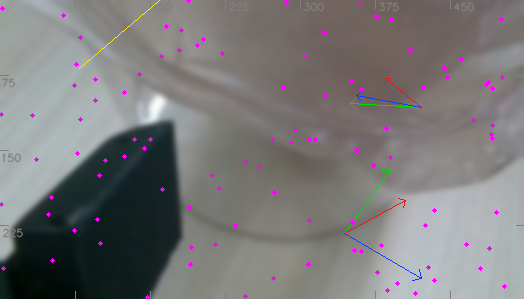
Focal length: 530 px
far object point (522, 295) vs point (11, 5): Point (11, 5)
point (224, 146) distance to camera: 0.243 m
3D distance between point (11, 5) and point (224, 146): 0.135 m
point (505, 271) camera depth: 0.218 m
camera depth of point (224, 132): 0.246 m
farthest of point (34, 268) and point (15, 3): Point (15, 3)
